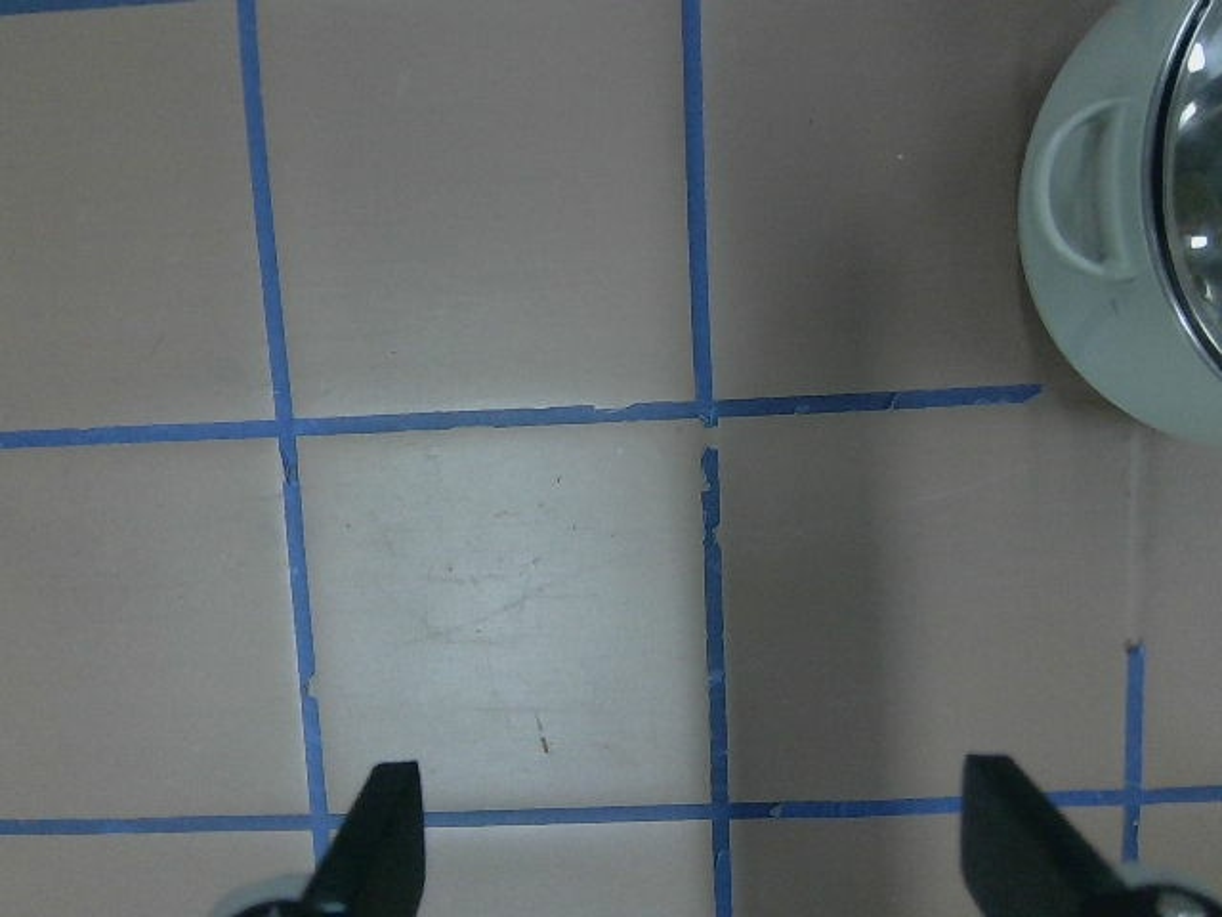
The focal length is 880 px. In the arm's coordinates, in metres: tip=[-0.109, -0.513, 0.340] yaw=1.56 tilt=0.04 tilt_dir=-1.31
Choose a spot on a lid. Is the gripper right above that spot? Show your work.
Lid: at (1190, 151)
Going straight down, the gripper lands at: (659, 492)
Error right in the image ≈ 0.213 m
Error up in the image ≈ 0.157 m
Image right, in the arm's axes = (cos(yaw), sin(yaw)) = (cos(1.56), sin(1.56)) = (0.011, 1.000)
Image up, in the arm's axes = (-sin(yaw), cos(yaw)) = (-1.000, 0.011)
Move = error right · image right + error up · image up = 0.213 · (0.011, 1.000) + 0.157 · (-1.000, 0.011) = (-0.155, 0.215) m
Target = tip + move = (-0.109, -0.513) + (-0.155, 0.215) = (-0.264, -0.298) m
Length of the move = √((-0.155)² + 0.215²) = 0.265 m
Lined up (within 0.02 m)? 0.265 ≥ 0.02, so no
